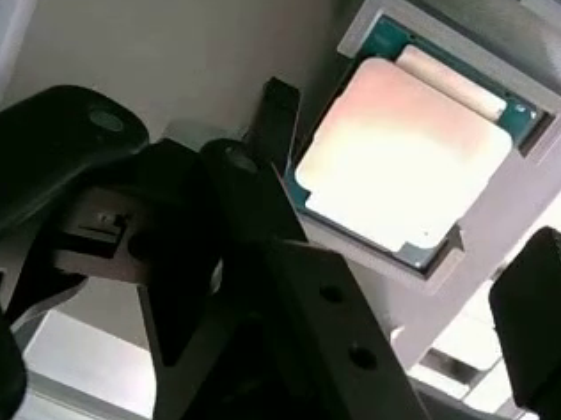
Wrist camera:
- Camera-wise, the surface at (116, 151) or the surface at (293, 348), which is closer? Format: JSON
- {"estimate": "surface at (293, 348)"}
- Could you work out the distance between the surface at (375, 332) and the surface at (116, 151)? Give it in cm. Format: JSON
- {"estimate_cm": 4.6}
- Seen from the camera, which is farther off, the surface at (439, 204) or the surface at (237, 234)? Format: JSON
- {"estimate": "surface at (439, 204)"}
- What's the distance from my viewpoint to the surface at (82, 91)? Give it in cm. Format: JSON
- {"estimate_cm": 11.2}
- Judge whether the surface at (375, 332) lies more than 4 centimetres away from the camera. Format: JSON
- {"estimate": true}
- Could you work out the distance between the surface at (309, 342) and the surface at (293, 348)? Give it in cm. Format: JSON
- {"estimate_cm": 0.3}
